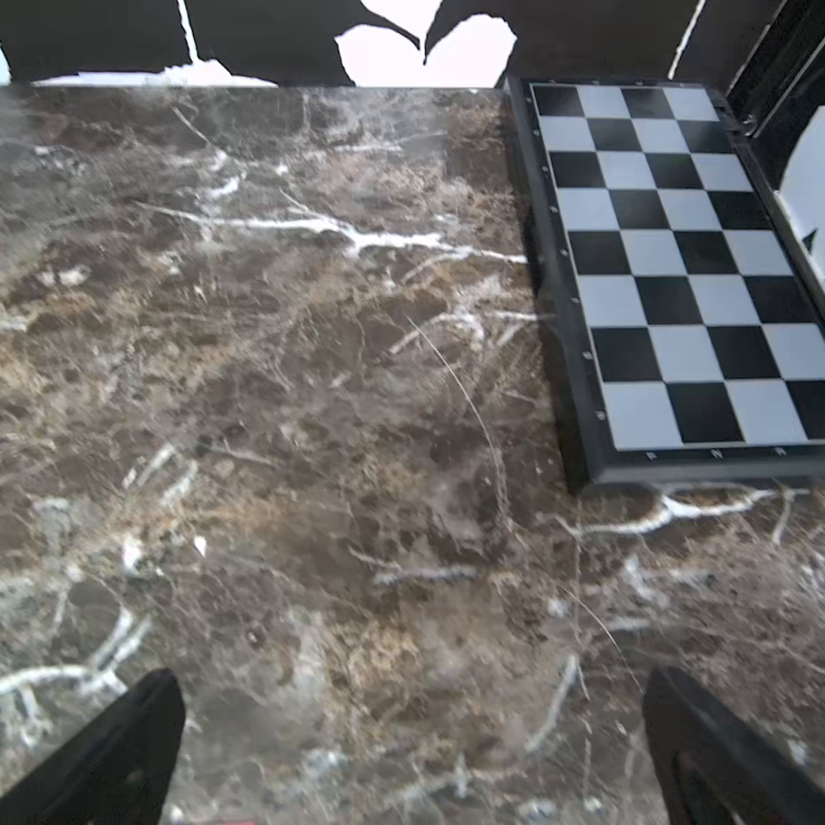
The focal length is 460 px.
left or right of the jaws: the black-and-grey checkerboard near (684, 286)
Right.
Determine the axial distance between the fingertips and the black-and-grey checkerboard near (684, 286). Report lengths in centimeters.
20.5 centimeters.
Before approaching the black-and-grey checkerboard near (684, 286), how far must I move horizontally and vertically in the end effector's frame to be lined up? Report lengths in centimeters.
15.4 centimeters to the right, 3.6 centimeters up.
